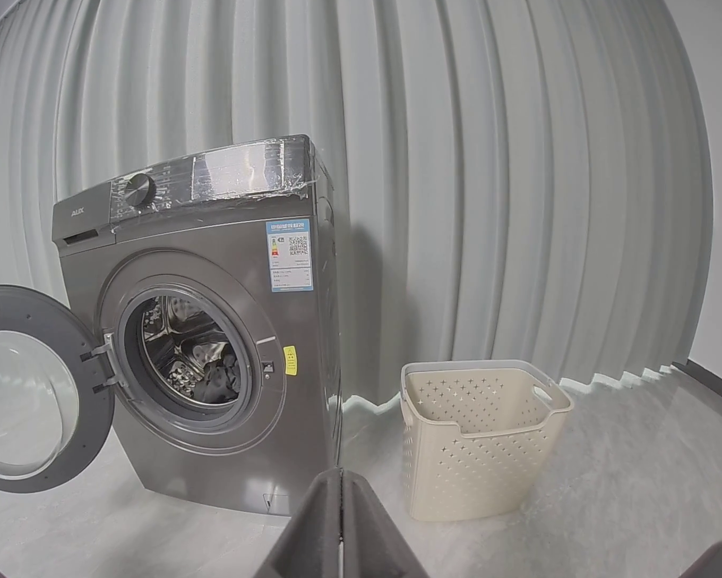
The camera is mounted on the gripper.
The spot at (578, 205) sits 0.945 meters from the camera.
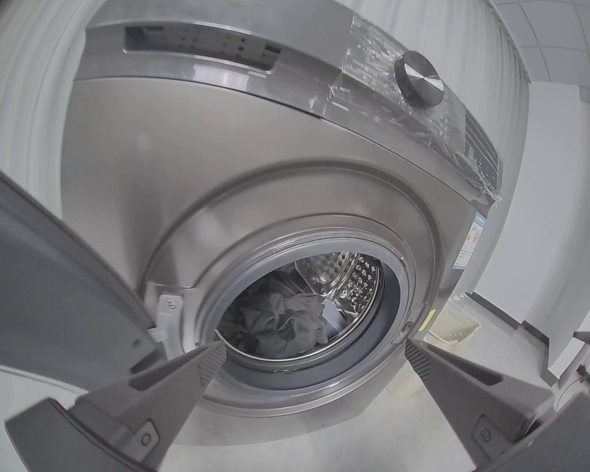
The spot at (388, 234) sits 0.214 meters from the camera.
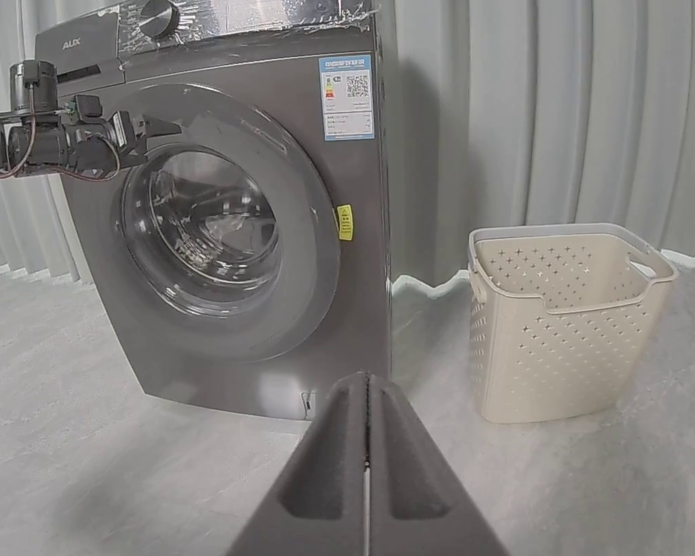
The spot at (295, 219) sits 0.524 meters from the camera.
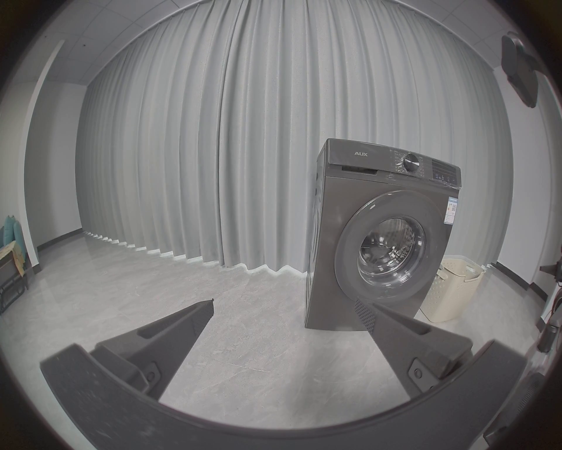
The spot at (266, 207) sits 1.069 meters from the camera.
